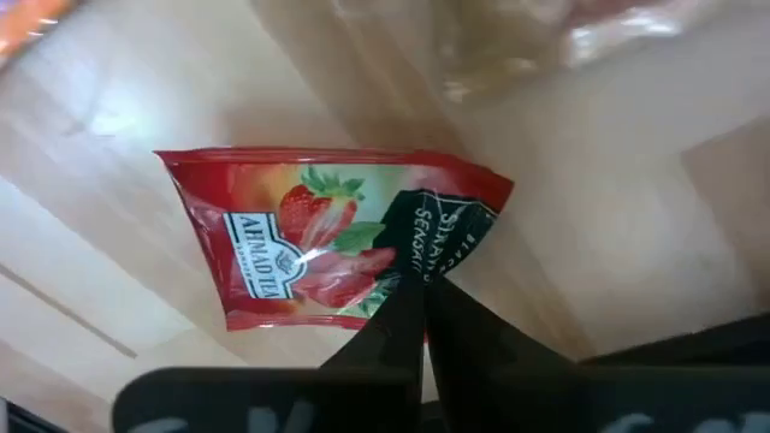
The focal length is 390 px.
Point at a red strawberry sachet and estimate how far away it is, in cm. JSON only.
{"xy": [321, 221], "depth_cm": 9.1}
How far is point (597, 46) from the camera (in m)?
0.07
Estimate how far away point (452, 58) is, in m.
0.08
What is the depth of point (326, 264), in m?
0.10
